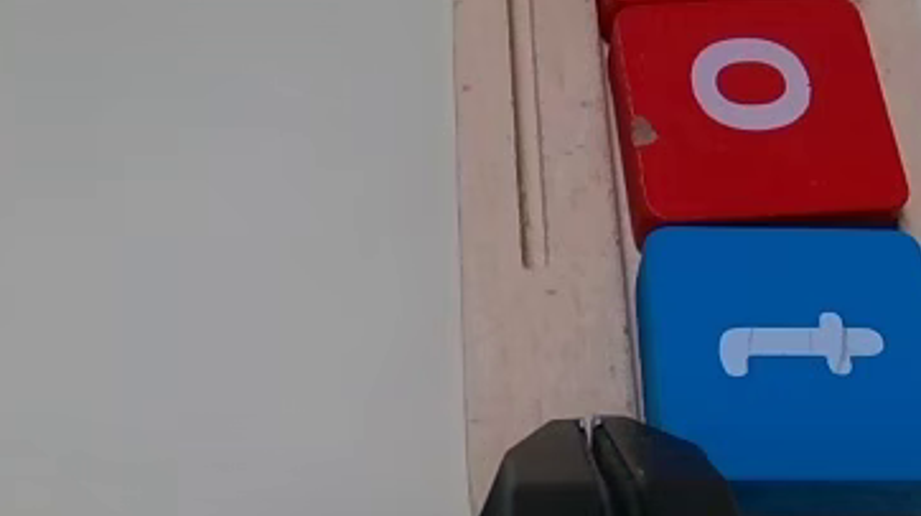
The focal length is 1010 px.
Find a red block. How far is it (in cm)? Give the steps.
Pixel: (749, 102)
Opposite edges: (618, 126), (884, 103)
Size in pixels = √((884 − 618)² + (126 − 103)²) = 267 px
True size ≈ 3.4 cm
Distance from the camera = focal length × true size / size in pixels = 1010 × 3.4 / 267 = 12.9 cm
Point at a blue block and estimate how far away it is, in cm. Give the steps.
Pixel: (795, 357)
Opposite edges: (804, 230), (809, 515)
Size in pixels = √((809 − 804)² + (515 − 230)²) = 285 px
True size ≈ 3.3 cm
Distance from the camera = focal length × true size / size in pixels = 1010 × 3.3 / 285 = 11.7 cm
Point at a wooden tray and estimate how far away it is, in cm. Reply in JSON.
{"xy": [545, 250], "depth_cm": 12.6}
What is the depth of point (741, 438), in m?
0.106
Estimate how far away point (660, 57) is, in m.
0.129
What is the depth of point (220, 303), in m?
0.130
